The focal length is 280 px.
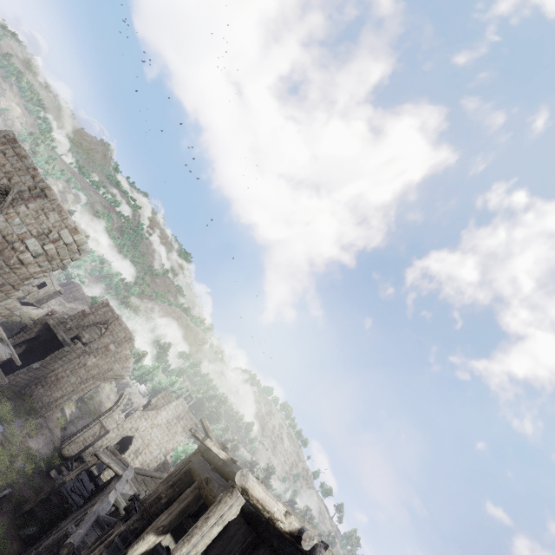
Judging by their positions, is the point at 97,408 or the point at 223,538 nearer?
the point at 223,538

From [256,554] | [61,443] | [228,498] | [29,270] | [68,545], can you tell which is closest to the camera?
[228,498]

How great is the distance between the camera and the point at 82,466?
744 inches

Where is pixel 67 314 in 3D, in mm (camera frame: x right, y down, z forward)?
(-30976, 5429, 40875)

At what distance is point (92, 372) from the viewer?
30.6m

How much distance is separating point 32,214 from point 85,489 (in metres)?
21.9

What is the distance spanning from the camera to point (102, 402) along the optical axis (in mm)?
50188

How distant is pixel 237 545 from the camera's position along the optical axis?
7.84 m

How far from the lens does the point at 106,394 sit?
5666 centimetres

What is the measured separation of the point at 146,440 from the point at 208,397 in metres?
48.9

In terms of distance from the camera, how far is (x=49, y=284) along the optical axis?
112ft

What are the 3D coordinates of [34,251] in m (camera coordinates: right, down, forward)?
(-10.05, -1.06, 11.47)

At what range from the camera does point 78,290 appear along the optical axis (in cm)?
6919

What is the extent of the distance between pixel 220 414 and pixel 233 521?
236ft

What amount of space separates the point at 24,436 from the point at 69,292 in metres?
55.3

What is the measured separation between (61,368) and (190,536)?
106 ft

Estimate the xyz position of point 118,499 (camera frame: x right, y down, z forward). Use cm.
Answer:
(-874, 1218, 1525)

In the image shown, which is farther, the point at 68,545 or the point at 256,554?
the point at 68,545

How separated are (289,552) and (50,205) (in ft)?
50.1

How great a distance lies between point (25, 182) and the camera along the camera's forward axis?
40.2ft

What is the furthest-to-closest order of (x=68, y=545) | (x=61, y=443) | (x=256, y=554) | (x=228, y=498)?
(x=61, y=443) → (x=68, y=545) → (x=256, y=554) → (x=228, y=498)

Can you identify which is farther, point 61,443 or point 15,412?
point 61,443

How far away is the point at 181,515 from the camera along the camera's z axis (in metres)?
7.01
